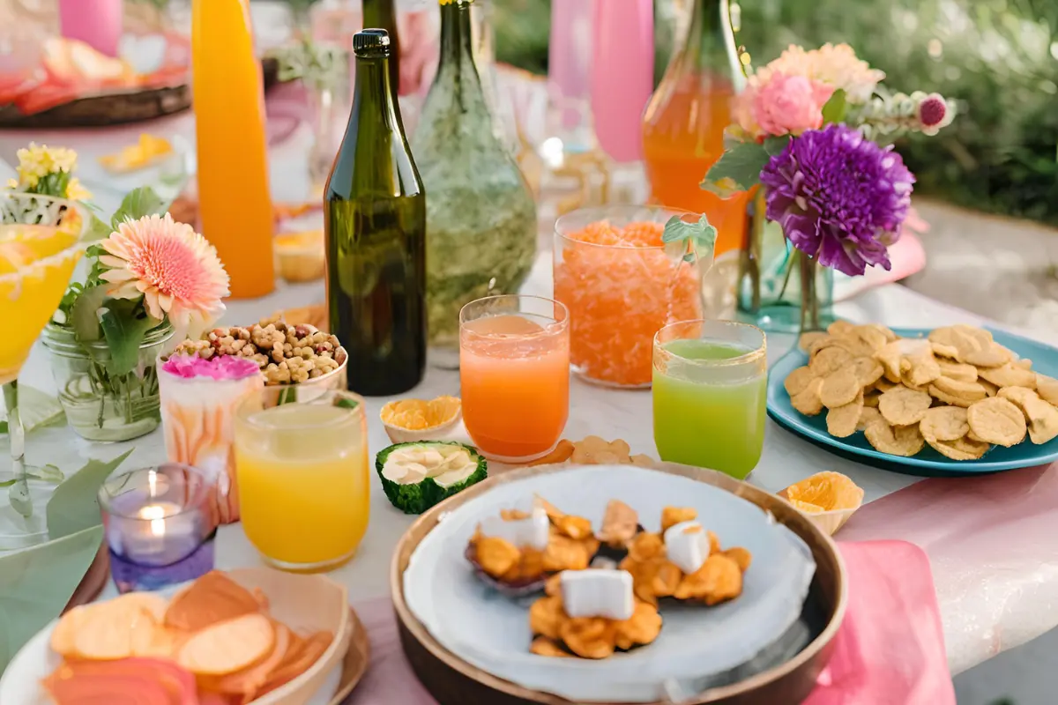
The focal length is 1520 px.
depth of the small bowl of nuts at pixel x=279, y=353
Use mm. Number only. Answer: 980
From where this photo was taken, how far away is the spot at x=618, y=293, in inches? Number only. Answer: 43.9
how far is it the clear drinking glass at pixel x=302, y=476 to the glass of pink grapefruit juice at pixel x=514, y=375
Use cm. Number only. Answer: 19.0
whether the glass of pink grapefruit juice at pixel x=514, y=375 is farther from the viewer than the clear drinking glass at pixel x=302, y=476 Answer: Yes
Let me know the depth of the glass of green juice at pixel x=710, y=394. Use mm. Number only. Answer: 981
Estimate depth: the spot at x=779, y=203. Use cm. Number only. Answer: 108.9
